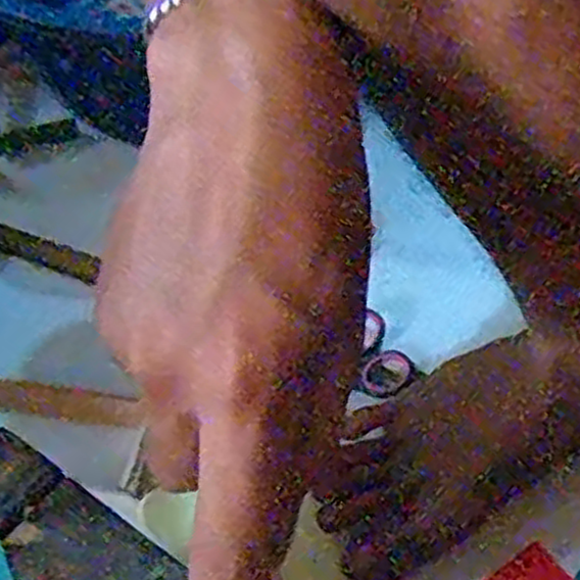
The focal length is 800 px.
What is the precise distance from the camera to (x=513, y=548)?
444 millimetres

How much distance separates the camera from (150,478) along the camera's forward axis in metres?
0.464

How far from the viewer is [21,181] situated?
60.5 cm

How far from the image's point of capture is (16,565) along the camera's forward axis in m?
0.251

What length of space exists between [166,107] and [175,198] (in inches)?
1.03

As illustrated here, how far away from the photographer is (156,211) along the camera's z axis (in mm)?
212

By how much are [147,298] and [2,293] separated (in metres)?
0.390

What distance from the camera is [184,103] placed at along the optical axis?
0.217 m

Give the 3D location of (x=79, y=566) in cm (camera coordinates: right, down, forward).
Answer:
(-6.8, 9.0, 25.3)

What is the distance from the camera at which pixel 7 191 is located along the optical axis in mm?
597

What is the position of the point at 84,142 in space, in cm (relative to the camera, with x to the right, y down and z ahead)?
(-16.0, -11.4, 63.1)

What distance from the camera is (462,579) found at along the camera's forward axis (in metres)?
0.437

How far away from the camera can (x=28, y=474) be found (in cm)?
27.4

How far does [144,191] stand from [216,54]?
42 mm

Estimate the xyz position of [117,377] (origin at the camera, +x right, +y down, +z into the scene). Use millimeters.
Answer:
(-113, 58, 523)
